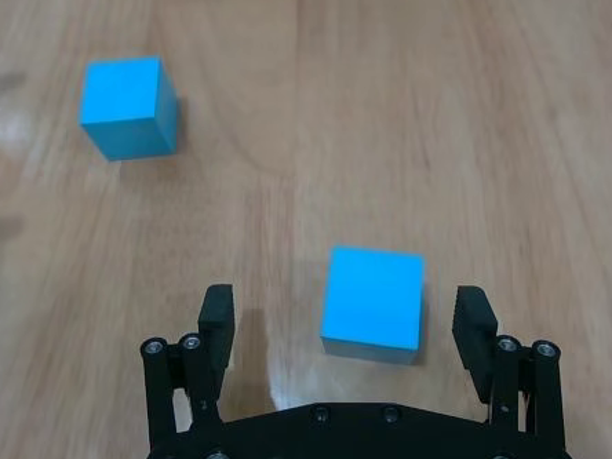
> Judging by the image, how wide do you think the blue block seen at (374,301) is? Roughly is fine.
I'd estimate 30 millimetres.
